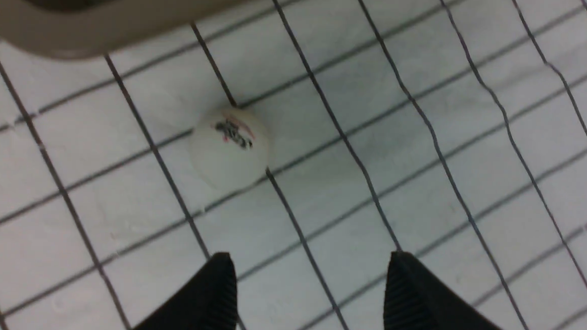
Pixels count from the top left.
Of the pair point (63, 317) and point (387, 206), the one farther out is point (387, 206).
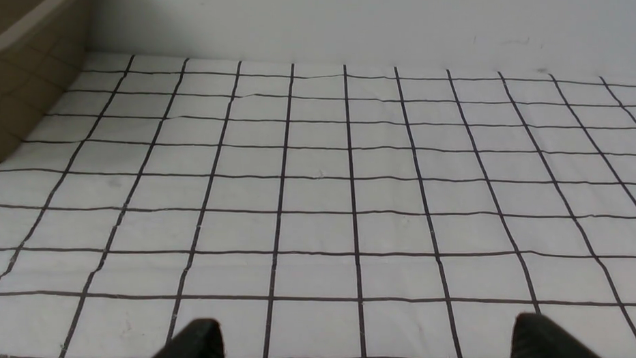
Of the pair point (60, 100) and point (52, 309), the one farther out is point (60, 100).
